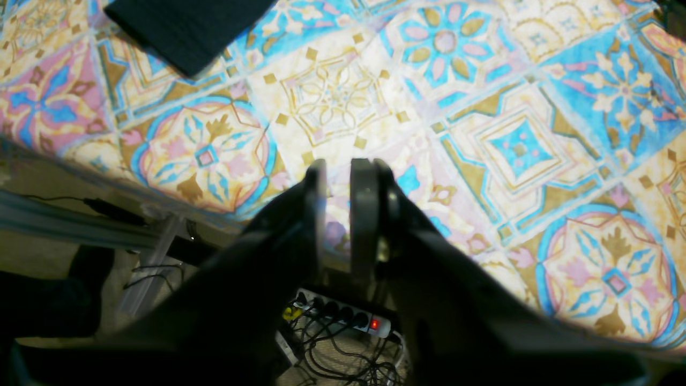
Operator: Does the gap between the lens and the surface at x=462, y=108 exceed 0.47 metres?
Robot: nope
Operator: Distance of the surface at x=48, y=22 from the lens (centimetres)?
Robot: Estimated at 20.9 centimetres.
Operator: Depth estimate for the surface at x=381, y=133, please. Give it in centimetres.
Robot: 18.5 centimetres from the camera.
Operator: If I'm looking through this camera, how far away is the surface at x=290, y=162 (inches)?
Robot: Around 7.0 inches.
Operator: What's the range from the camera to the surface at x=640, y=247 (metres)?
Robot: Around 0.172 metres.
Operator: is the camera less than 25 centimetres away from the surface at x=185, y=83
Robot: yep
